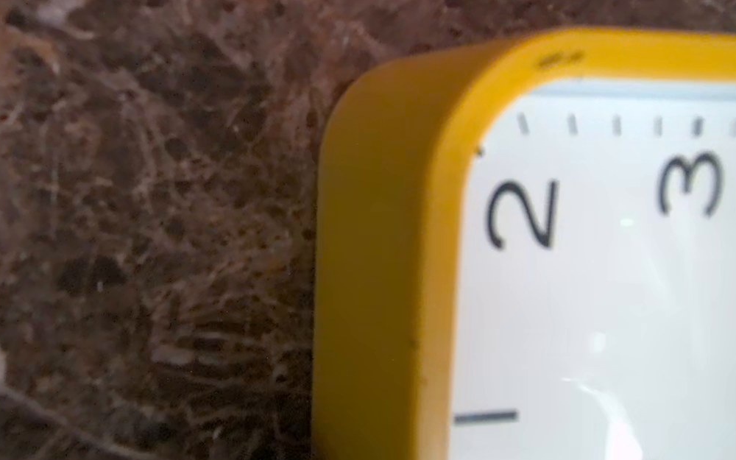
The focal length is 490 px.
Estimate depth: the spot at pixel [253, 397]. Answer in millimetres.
about 95 mm
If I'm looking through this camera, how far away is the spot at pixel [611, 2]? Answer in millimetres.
about 119 mm
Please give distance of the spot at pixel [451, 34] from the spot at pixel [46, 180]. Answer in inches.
about 3.1 in
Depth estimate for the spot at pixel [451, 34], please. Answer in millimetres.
about 100 mm
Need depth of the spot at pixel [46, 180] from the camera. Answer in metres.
about 0.069 m
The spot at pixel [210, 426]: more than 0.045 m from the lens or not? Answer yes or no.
yes
